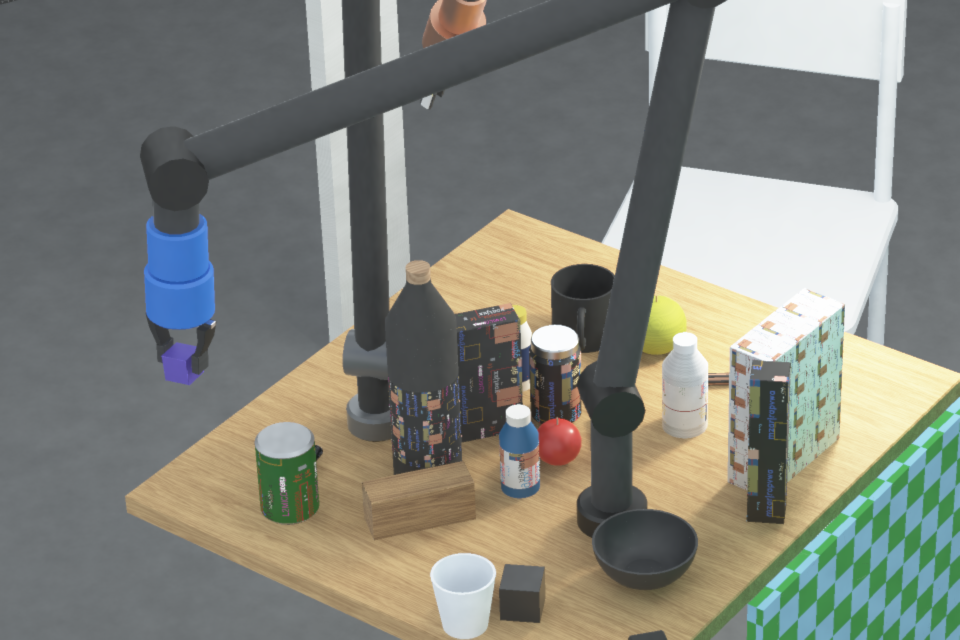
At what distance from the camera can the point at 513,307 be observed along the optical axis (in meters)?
4.025

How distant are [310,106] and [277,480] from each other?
60.0cm

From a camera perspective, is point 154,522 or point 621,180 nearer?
point 154,522

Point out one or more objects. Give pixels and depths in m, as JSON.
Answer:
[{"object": "cup", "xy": [464, 593], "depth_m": 3.599}]

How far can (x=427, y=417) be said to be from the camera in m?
3.823

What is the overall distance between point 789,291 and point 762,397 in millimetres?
1138

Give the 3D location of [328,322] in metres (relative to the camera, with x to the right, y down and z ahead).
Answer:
(-0.270, 0.004, 5.498)

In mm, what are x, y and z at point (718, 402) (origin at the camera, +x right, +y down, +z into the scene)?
(311, 108, 4031)

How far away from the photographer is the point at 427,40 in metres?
3.951

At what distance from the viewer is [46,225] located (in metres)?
5.929

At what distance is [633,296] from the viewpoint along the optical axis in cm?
361.6

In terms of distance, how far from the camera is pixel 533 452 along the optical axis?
384.3 cm

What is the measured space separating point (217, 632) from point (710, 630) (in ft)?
4.653

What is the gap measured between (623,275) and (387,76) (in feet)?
1.338

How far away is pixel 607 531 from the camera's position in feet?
12.310

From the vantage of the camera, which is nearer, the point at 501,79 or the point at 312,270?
the point at 312,270

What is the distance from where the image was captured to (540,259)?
14.201 feet

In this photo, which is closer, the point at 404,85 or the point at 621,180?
the point at 404,85
